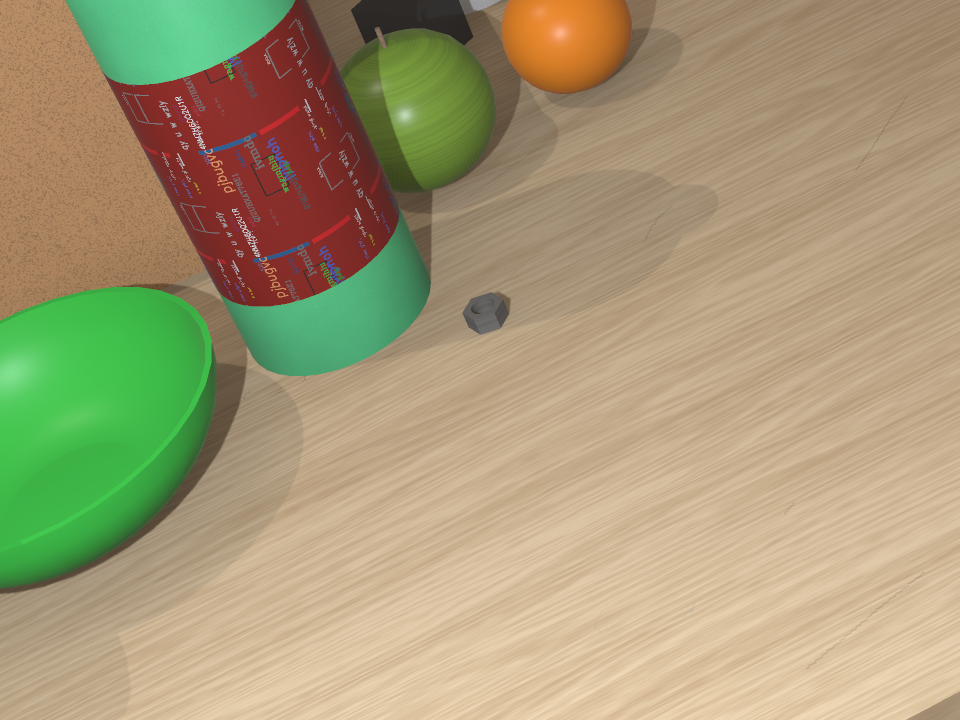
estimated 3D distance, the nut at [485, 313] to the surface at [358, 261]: 58 mm
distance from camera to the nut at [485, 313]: 892 mm
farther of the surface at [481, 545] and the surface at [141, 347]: The surface at [141, 347]
